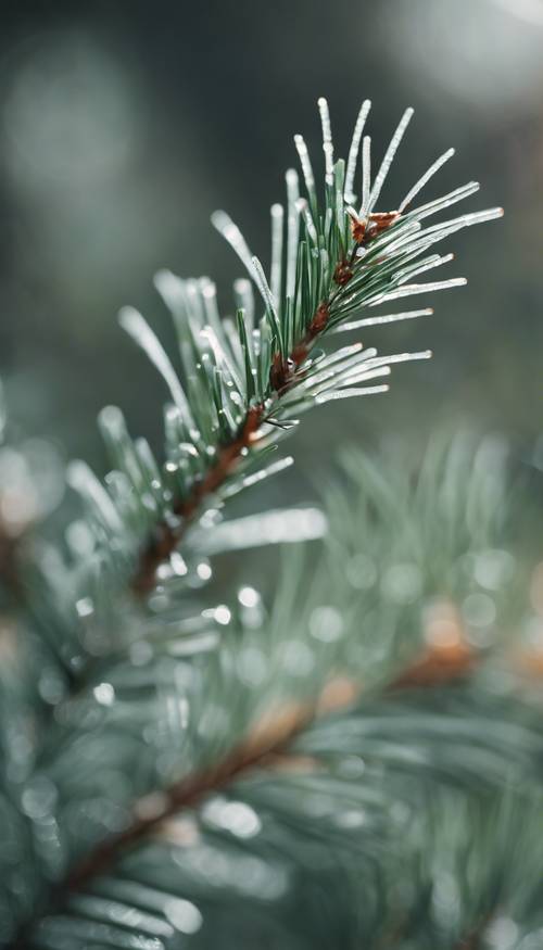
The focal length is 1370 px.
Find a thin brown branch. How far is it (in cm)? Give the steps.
Pixel: (252, 417)
Opposite edges: (135, 590), (389, 212)
Apparent size = √((389 − 135)² + (590 − 212)²) = 455 px
Actual size ≈ 7.9 cm
Depth = focal length × actual size ÷ apparent size = 1370 × 7.9 ÷ 455 = 23.8 cm
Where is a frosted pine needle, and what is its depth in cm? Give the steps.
Pixel: (389, 156)
Opposite edges: (368, 210), (409, 106)
Apparent size = √((409 − 368)² + (210 − 106)²) = 112 px
Actual size ≈ 1.7 cm
Depth = focal length × actual size ÷ apparent size = 1370 × 1.7 ÷ 112 = 20.8 cm
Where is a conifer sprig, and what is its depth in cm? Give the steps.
Pixel: (270, 346)
Opposite edges: (118, 546), (449, 151)
Apparent size = √((449 − 118)² + (546 − 151)²) = 515 px
Actual size ≈ 8.7 cm
Depth = focal length × actual size ÷ apparent size = 1370 × 8.7 ÷ 515 = 23.1 cm
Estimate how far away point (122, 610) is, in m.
0.279
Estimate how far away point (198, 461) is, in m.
0.241
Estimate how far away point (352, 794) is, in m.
0.306
